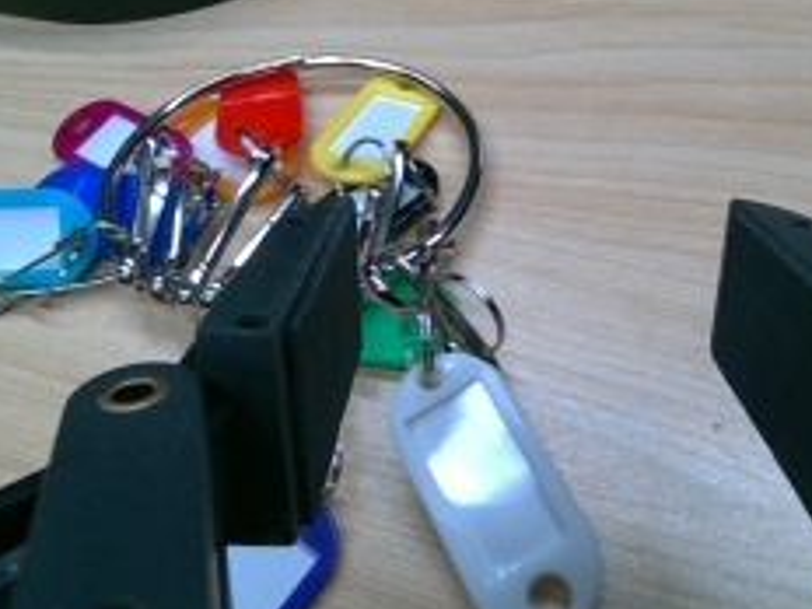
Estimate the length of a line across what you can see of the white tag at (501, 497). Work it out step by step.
True size ≈ 2.2 cm
Edges: (439, 529), (558, 469)
Size in the image = √((558 − 439)² + (529 − 469)²) = 133 px
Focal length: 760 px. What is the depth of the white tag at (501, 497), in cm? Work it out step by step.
Depth = focal length × true size / size in the image = 760 × 2.2 / 133 = 12.6 cm
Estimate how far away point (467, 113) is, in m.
0.188
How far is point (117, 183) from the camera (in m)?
0.180
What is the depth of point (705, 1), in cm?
22.4
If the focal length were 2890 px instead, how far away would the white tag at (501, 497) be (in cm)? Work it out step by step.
Depth = focal length × true size / size in the image = 2890 × 2.2 / 133 = 47.8 cm
